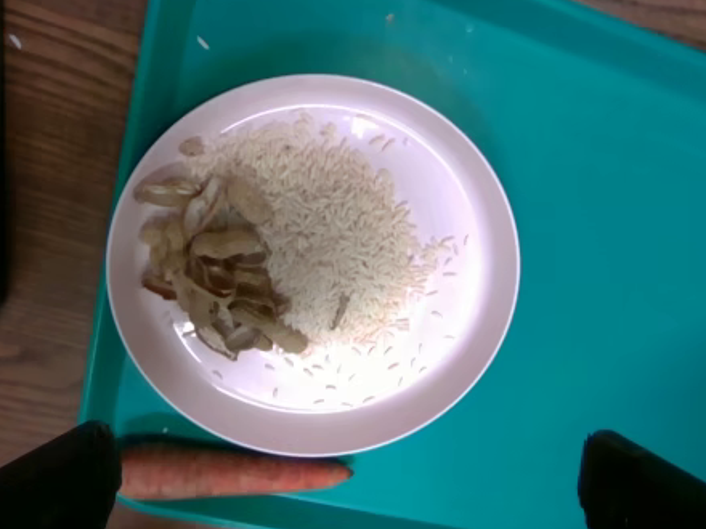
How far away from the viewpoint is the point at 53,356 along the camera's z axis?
0.27m

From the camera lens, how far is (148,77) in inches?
8.17

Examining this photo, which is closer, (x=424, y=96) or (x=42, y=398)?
(x=424, y=96)

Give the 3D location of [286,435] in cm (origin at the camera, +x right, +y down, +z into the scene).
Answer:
(-3.5, 8.9, 27.2)

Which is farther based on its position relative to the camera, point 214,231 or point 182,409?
point 182,409

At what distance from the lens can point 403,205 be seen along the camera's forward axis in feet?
0.79

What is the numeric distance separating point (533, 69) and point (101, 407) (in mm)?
266

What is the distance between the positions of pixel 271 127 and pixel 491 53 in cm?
10.1

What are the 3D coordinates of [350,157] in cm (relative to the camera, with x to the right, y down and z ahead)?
(-0.1, -4.7, 23.2)

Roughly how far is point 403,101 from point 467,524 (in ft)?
0.85

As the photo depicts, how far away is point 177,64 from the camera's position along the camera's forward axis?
217 mm

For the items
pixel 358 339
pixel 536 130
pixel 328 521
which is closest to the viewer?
pixel 536 130

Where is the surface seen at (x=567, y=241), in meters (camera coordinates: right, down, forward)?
(0.107, -0.012, 0.261)

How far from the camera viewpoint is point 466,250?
0.25 metres

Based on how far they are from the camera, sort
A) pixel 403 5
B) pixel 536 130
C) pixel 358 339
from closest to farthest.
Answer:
pixel 403 5 → pixel 536 130 → pixel 358 339

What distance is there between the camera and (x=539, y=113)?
238 mm

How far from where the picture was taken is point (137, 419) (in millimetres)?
278

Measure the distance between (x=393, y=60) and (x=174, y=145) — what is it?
100 mm

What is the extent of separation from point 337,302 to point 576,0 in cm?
16.9

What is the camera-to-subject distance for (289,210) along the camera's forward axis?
0.23 m

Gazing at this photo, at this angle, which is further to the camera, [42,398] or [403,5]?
[42,398]

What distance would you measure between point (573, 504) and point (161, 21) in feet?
1.14

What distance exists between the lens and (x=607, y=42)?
22.1cm
